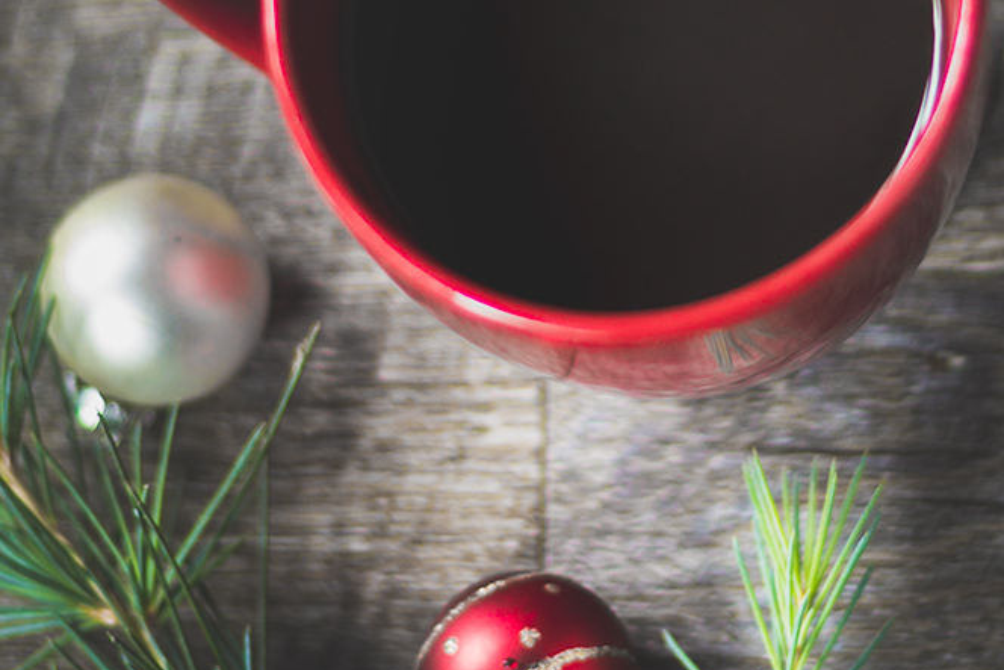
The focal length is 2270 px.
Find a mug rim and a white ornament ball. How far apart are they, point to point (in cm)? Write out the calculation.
Mug rim: pixel (753, 289), depth ≈ 25.7 cm
White ornament ball: pixel (154, 291), depth ≈ 32.4 cm
Offset in the image plane ≈ 8.1 cm
Depth offset = 32.4 − 25.7 = 6.7 cm
Straight-line distance = √(offset in the image plane² + depth offset²) = √(8.1² + 6.7²) = 10.5 cm
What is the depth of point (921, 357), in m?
0.33
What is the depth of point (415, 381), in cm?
34.0
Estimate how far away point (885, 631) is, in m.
0.32
